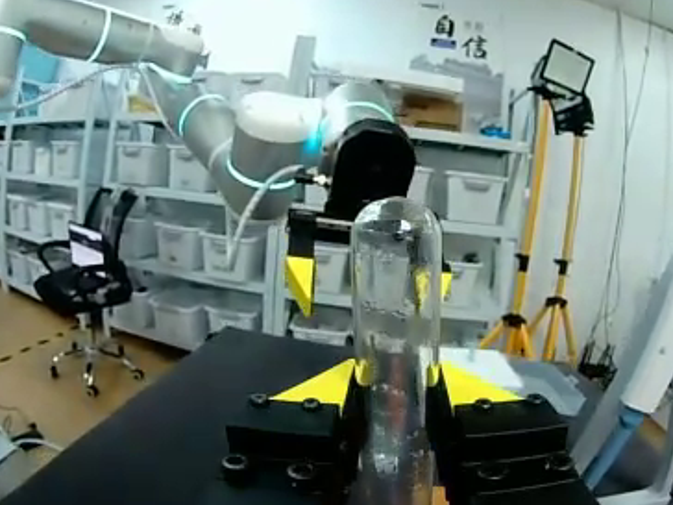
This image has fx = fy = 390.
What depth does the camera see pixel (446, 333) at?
Pixel (446, 333) sits about 208.2cm away.
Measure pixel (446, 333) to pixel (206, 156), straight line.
Just about 182.9cm.
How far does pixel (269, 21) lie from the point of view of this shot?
Its depth is about 228.1cm.
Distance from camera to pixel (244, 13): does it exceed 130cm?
yes
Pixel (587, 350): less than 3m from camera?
yes
